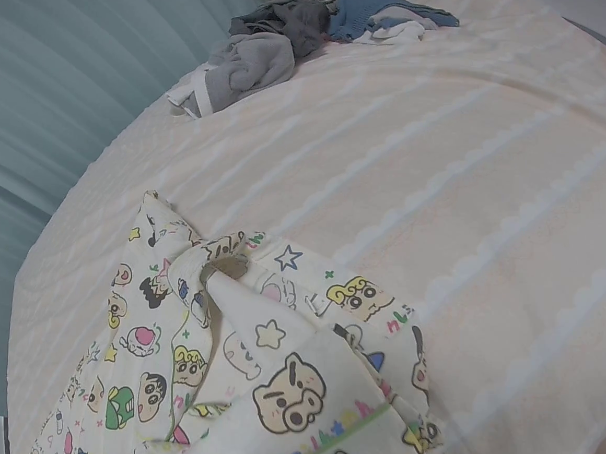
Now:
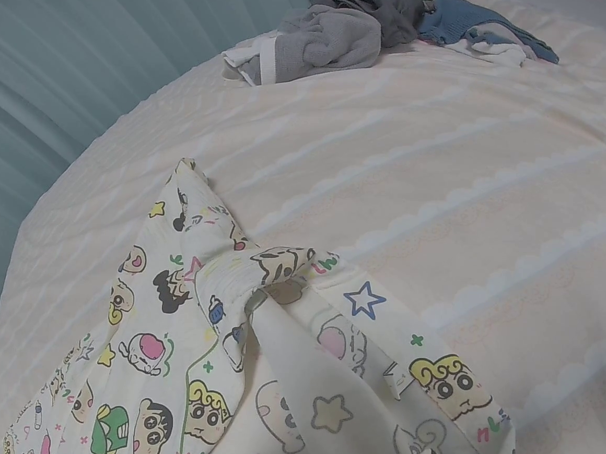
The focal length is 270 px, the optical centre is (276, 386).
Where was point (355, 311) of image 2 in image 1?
[283, 267]
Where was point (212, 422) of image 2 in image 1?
[193, 371]
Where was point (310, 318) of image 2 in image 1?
[254, 282]
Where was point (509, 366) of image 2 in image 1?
[406, 273]
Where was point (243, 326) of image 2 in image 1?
[202, 293]
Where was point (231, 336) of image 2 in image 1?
[194, 301]
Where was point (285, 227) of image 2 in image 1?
[230, 225]
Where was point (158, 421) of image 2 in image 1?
[155, 386]
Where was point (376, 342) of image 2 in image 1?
[301, 284]
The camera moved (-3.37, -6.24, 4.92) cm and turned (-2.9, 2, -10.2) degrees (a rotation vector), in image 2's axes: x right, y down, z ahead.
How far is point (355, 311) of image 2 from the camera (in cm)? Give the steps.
Same point in image 1: (283, 267)
Lens distortion: small
With the camera's turn undone = (283, 267) rotated by (2.9, -2, 10.2) degrees = (296, 253)
Disparity in x = 296 - 355 = -59 px
Pixels from centre = 296 - 276 = 20 px
Depth = (focal length · move right - pixels from centre · move ahead) / disparity = (270 · (-3.37) - 20 · 4.92) / (-59) = (-909.9 - 98.4) / (-59) = -1008.3 / (-59) = 17.1 cm
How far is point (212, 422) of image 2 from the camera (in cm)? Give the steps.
Same point in image 1: (193, 371)
Lens distortion: small
With the camera's turn undone = (193, 371) rotated by (2.9, -2, 10.2) degrees = (187, 341)
Disparity in y = 341 - 422 = -81 px
Pixels from centre = 341 - 386 = -45 px
Depth = (focal length · move down - pixels from centre · move ahead) / disparity = (270 · (-6.24) - (-45) · 4.92) / (-81) = (-1684.8 - (-221.4)) / (-81) = -1463.4 / (-81) = 18.1 cm
